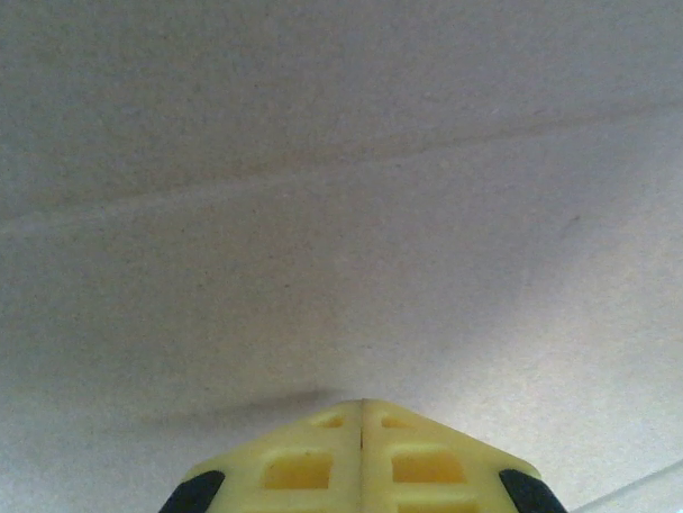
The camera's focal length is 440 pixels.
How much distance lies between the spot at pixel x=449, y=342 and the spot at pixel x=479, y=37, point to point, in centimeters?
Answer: 7.4 cm
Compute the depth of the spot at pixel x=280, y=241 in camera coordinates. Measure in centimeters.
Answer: 9.1 cm
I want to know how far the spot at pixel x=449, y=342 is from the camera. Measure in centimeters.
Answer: 11.8 cm
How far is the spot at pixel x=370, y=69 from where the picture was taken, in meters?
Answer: 0.082 m
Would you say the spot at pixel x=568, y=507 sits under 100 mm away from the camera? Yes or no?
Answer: No
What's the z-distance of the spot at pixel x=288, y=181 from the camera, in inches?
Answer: 3.4 in
